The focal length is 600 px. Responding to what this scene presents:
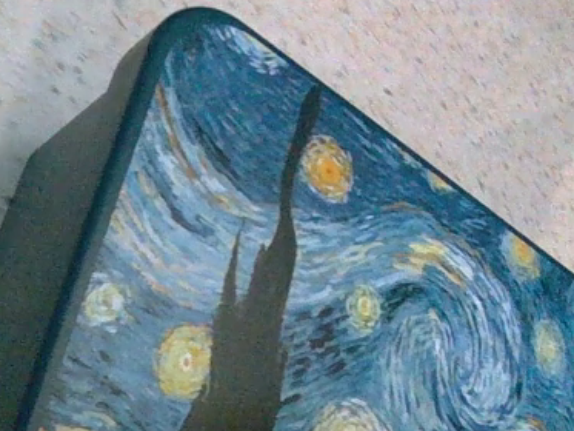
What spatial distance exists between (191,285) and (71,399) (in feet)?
0.084

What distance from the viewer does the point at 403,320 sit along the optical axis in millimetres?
124

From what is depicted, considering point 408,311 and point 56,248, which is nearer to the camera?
point 56,248

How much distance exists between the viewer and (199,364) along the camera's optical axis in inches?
3.62

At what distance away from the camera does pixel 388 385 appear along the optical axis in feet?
0.386

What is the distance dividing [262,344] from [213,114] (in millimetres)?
40

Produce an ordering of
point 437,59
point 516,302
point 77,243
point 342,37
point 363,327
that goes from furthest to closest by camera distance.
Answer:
1. point 437,59
2. point 342,37
3. point 516,302
4. point 363,327
5. point 77,243

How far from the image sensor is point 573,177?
0.367 meters

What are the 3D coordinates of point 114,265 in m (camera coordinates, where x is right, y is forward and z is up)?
(-0.026, 0.087, -0.007)

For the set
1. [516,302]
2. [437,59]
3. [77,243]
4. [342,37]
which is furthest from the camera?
[437,59]

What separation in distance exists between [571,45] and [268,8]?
25.1cm

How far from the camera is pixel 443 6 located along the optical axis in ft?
1.004

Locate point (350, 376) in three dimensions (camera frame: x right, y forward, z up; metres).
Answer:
(0.011, 0.111, -0.030)

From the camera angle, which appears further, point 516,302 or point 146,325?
point 516,302

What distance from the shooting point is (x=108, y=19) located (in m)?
0.178

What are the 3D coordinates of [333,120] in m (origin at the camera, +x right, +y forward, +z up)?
(0.009, 0.121, 0.018)

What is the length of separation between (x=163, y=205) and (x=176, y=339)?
0.021 metres

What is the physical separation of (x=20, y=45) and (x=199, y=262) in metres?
0.101

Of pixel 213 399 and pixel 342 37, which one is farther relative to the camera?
pixel 342 37

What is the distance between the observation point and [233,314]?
0.097 m

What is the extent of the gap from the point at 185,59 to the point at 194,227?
0.029m

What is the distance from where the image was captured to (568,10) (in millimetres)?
402

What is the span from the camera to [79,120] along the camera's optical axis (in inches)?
4.68
